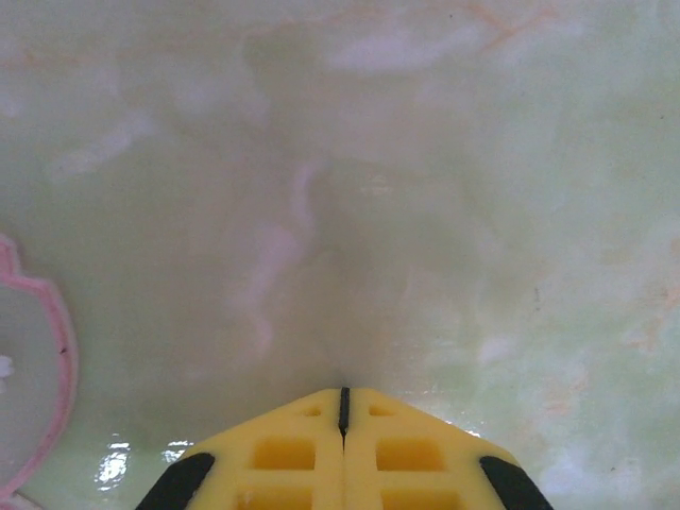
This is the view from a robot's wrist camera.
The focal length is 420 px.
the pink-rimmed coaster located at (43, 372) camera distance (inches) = 3.1
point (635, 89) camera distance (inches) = 3.5
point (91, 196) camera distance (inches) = 2.9
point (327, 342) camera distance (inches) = 3.5
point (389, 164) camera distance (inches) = 3.2
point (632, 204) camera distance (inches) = 3.7
